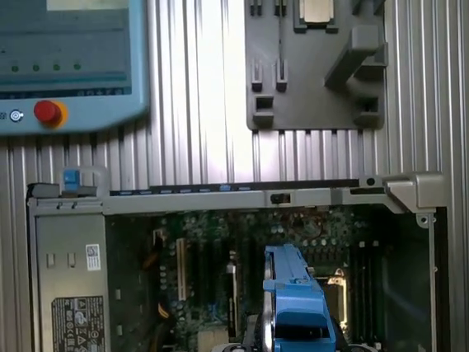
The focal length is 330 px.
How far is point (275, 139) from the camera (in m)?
0.487
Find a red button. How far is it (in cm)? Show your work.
Location: (48, 113)
Opposite edges: (47, 100), (47, 124)
Apparent size = 124 - 100 = 24 px
Real size ~ 3.0 cm
Depth = focal length * real size / apparent size = 330 * 3.0 / 24 = 41.2 cm
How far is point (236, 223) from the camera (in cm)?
46.5
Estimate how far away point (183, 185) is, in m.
0.470
